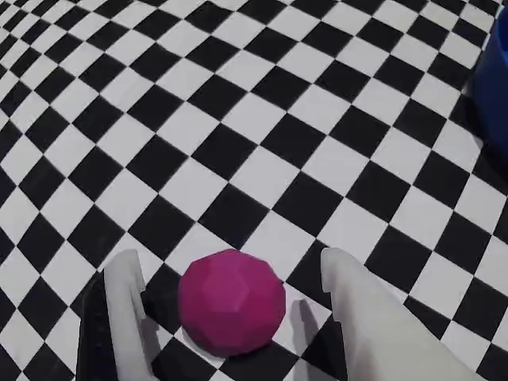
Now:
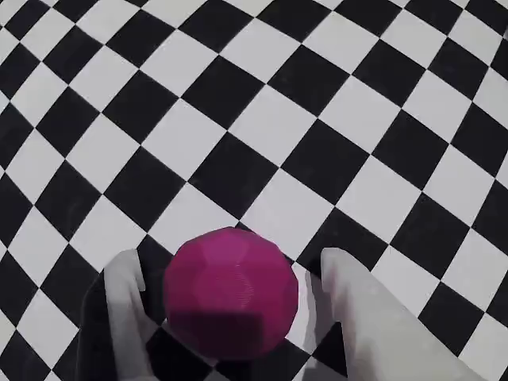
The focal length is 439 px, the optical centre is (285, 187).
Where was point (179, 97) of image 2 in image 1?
[189, 156]
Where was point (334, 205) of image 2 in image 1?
[315, 238]
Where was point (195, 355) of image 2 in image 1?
[202, 359]
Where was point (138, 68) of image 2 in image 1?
[155, 133]
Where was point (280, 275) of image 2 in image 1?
[270, 282]
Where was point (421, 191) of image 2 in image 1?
[388, 224]
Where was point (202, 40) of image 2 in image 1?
[207, 111]
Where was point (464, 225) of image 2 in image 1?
[427, 249]
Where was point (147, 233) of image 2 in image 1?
[163, 262]
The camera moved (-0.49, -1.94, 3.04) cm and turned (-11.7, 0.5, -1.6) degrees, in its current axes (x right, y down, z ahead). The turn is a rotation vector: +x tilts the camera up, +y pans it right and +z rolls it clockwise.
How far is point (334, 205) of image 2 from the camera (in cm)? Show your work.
Match in image 1: (315, 238)
Lens distortion: small
Corrected for the turn = (315, 238) rotated by (11.7, -0.5, 1.6) degrees = (311, 149)
Parallax in y = 149 - 205 = -56 px
Pixels from centre = 149 - 187 = -38 px
Depth = (focal length * move down - pixels from centre * move ahead) / parallax = (439 * (-1.94) - (-38) * 3.04) / (-56) = (-851.66 - (-115.52)) / (-56) = -736.14 / (-56) = 13.1 cm
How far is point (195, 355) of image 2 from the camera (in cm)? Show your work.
Match in image 1: (202, 359)
Lens distortion: too large to triangulate
Depth ≈ 11.6 cm
